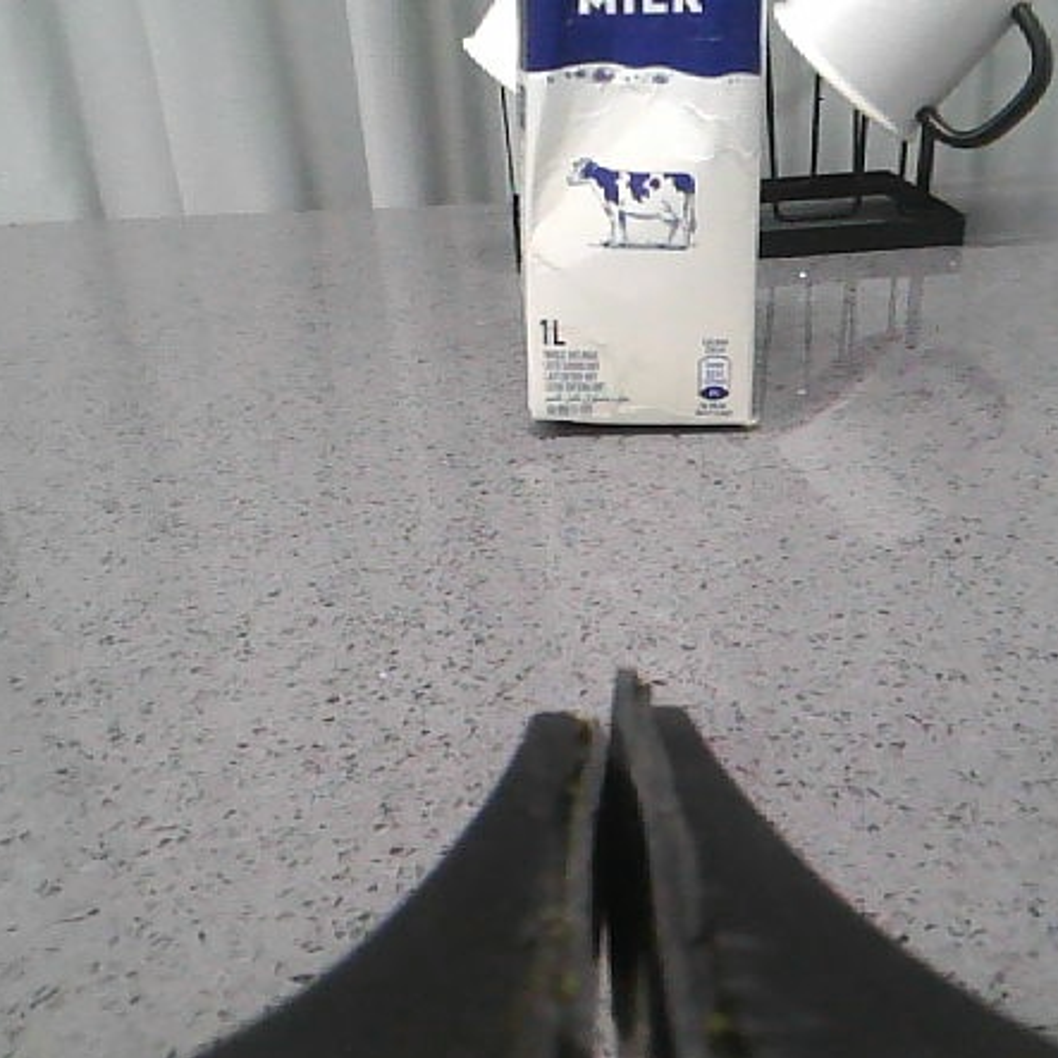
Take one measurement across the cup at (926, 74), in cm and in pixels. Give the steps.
Actual size ≈ 10.2 cm
Opposite edges: (820, 74), (1052, 74)
Size in the image = 1052 - 820 = 232 px
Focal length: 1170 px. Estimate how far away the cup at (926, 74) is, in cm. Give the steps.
Depth = focal length · actual size / size in the image = 1170 · 10.2 / 232 = 51.4 cm
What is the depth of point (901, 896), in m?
0.201
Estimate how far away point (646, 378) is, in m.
0.380
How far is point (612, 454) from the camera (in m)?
0.378
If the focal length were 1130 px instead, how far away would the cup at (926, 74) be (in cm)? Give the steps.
Depth = focal length · actual size / size in the image = 1130 · 10.2 / 232 = 49.7 cm
